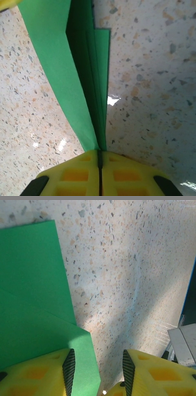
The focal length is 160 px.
1. Compared with the overlapping green layers seen at (14, 302), is the spot at (99, 350) closer to the camera?
no
2. In this picture, how far from the camera is the spot at (102, 311)? In centimetres, please. Answer in a sentence.
From the lens, the spot at (102, 311) is about 11.9 cm away.
3. Which is the more distant of the spot at (94, 382) and the spot at (56, 335)? Answer in a sentence.
Comparing the spot at (94, 382) with the spot at (56, 335), the object at greater depth is the spot at (94, 382).
4. Less than 6 cm between the lens and the spot at (83, 296)?
no
5. How far does the camera sit from the spot at (21, 273)? In centimetres, please. Answer in a sentence.
In camera coordinates, the spot at (21, 273) has a depth of 6.1 cm.
6. Tell me the distance between the spot at (102, 311) and the overlapping green layers seen at (14, 302). In centimetres, please. Answer in a sentence.
A string stretched from the spot at (102, 311) to the overlapping green layers seen at (14, 302) would measure 6.8 cm.
7. depth from camera for the spot at (23, 255)
In centimetres, please. Answer in a sentence.
Relative to the camera, the spot at (23, 255) sits at a depth of 6.0 cm.
